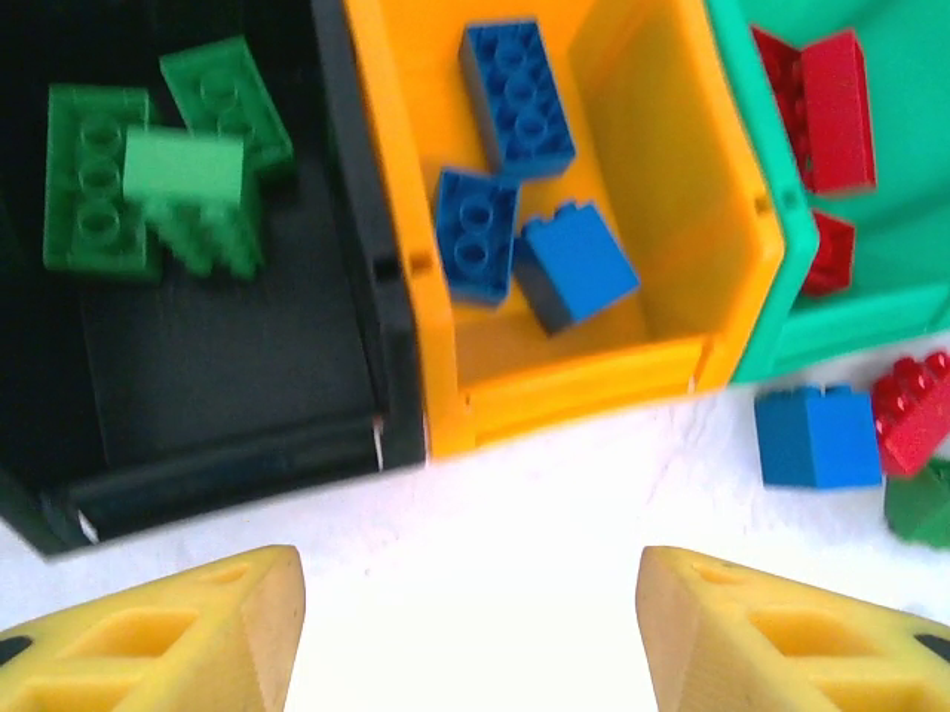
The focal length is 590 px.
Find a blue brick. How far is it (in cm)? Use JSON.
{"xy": [506, 67], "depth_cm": 24.1}
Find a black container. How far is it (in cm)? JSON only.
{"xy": [186, 396], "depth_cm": 21.6}
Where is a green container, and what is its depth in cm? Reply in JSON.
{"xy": [895, 300], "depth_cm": 23.5}
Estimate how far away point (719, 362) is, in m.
0.215
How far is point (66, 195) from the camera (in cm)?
19.8
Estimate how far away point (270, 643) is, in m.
0.079
